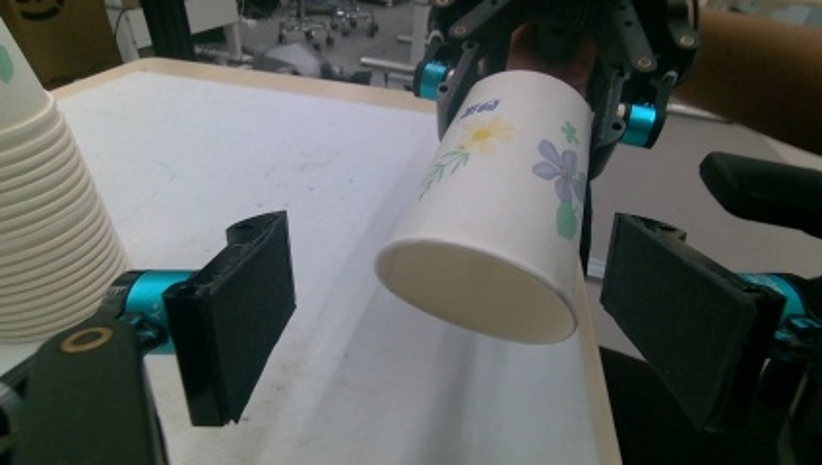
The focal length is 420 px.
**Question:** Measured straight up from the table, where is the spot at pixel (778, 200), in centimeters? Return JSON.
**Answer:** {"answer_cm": 4.1}

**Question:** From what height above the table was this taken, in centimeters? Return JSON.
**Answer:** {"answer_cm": 18.0}

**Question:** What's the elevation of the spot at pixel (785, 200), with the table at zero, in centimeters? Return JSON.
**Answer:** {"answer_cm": 4.1}

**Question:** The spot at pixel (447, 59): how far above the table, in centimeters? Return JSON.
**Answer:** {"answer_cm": 13.0}

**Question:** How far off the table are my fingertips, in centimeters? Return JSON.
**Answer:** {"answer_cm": 10.7}

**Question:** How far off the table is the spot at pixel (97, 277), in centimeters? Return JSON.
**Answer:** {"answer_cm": 2.0}

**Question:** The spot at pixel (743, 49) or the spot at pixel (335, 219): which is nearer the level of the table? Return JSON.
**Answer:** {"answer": "spot at pixel (335, 219)"}

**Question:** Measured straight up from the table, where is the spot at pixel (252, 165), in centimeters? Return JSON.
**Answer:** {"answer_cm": 0.0}

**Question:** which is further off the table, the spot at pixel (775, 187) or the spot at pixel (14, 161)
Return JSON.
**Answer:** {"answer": "spot at pixel (14, 161)"}

